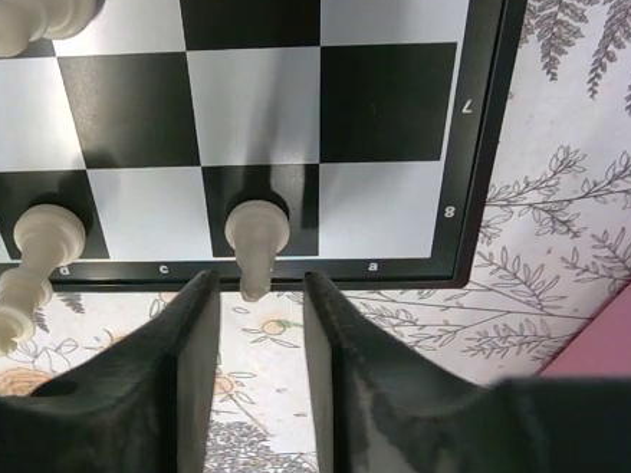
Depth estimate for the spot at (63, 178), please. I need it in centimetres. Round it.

About 15 centimetres.

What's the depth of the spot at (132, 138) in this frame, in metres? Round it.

About 0.14 metres.

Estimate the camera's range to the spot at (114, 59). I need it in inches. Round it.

About 5 inches.

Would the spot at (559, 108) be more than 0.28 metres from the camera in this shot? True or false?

False.

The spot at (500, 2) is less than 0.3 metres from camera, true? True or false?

True.

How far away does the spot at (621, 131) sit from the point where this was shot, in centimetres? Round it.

About 17 centimetres.

